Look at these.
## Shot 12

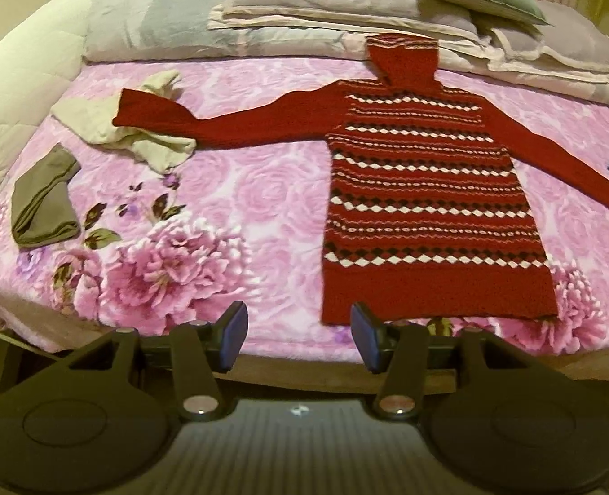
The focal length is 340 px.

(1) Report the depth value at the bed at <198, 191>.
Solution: approx. 589 mm
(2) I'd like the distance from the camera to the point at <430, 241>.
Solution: approx. 513 mm
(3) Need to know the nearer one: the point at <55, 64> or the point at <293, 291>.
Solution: the point at <293, 291>
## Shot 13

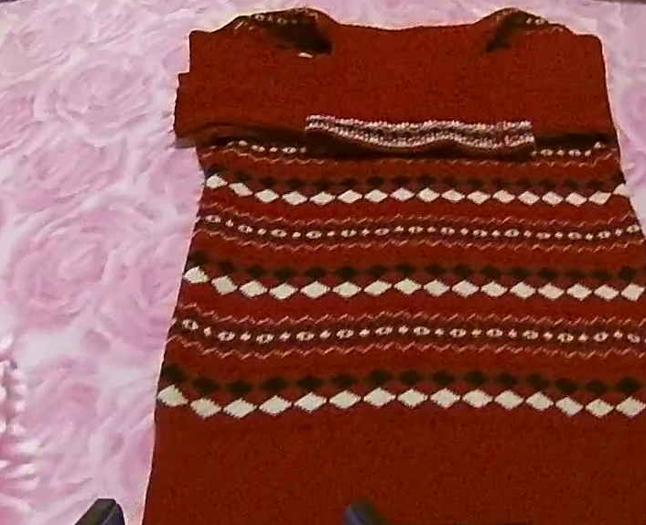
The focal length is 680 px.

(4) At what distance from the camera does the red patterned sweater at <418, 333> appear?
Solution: approx. 507 mm
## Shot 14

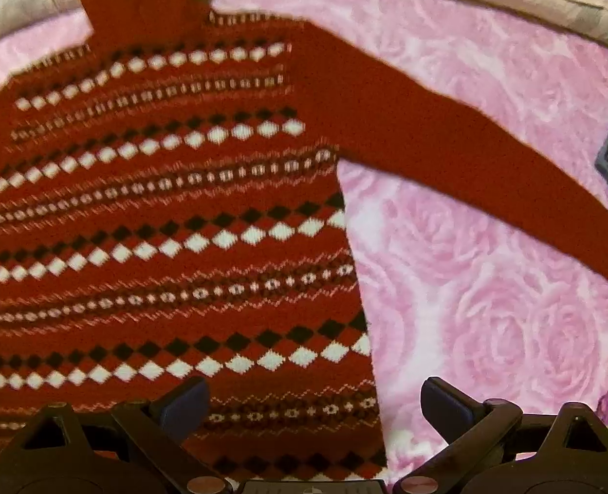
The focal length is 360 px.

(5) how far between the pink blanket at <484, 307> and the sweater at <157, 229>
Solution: approx. 299 mm
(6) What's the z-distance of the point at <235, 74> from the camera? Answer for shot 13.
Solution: approx. 663 mm
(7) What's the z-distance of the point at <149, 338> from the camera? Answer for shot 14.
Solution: approx. 256 mm
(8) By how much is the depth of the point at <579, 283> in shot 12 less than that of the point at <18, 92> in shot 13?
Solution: 247 mm
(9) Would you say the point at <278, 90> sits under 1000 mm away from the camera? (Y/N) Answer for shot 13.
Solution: Y
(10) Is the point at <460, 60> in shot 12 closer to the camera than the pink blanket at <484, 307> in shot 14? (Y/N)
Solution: N
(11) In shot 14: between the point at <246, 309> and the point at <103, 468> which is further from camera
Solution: the point at <246, 309>
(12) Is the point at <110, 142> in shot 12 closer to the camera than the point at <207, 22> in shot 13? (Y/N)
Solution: Y
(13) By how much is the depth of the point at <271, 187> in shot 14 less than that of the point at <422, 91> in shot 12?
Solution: 390 mm
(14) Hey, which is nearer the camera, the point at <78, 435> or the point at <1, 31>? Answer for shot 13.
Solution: the point at <78, 435>
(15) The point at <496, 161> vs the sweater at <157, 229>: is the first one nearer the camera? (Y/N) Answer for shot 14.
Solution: N
